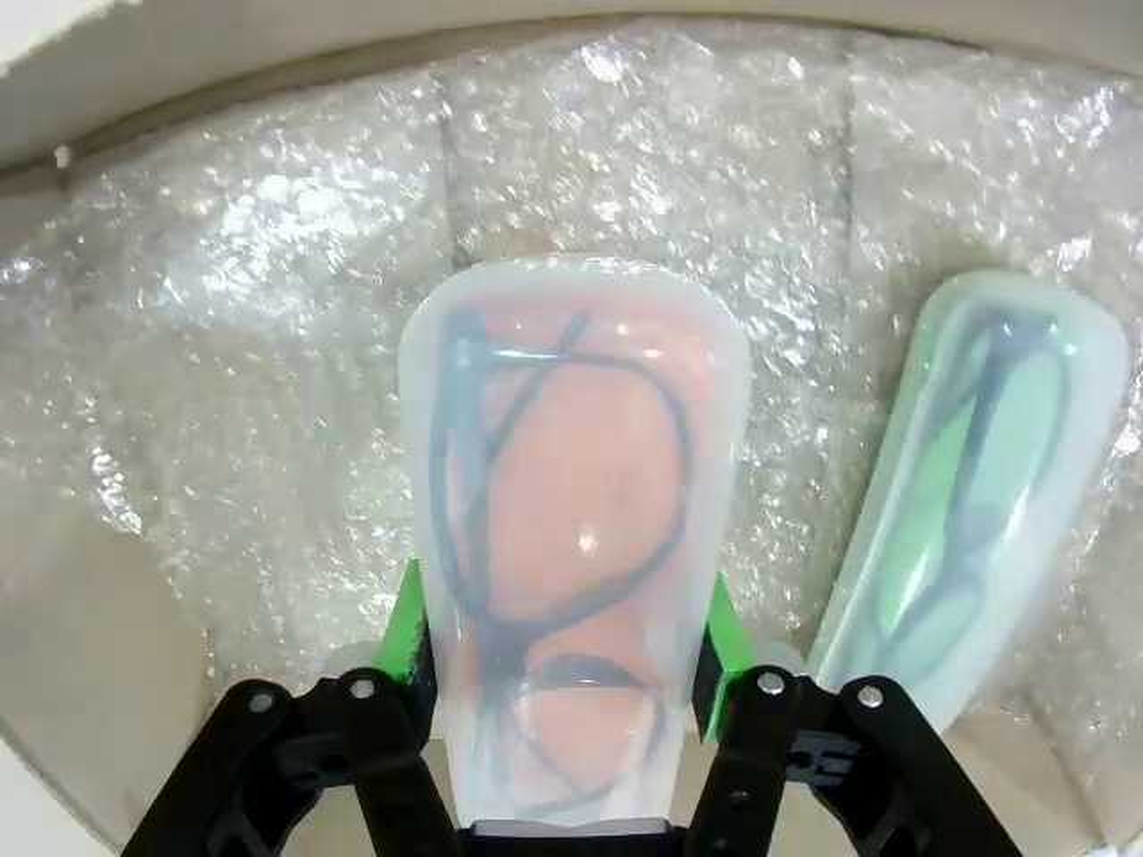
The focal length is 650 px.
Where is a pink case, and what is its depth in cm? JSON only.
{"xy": [572, 518], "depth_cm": 11.5}
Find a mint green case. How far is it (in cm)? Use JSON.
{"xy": [972, 482], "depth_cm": 14.6}
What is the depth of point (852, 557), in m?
0.170
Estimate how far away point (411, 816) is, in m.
0.074
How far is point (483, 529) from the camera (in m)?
0.116
